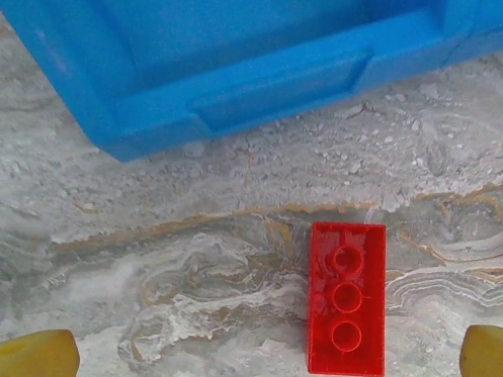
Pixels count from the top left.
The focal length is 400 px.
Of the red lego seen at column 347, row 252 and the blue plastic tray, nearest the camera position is the red lego.
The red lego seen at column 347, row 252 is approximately 1.2 in in width.
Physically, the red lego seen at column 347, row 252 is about 2.5 in in length.
